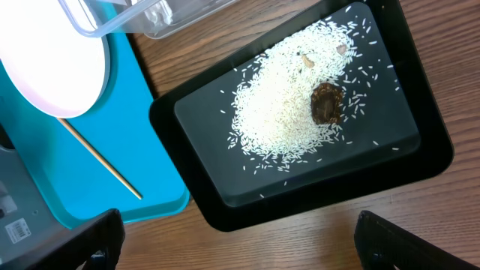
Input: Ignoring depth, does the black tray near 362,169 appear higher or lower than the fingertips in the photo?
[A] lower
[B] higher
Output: B
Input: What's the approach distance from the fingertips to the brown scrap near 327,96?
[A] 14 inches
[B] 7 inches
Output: B
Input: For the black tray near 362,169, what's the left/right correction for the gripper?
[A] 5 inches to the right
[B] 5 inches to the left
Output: A
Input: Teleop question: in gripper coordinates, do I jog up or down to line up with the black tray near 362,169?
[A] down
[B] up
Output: A
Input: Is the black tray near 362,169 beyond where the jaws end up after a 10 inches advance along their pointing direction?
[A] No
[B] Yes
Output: A
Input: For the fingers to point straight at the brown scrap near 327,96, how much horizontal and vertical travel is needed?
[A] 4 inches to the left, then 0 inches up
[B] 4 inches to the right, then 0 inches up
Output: B
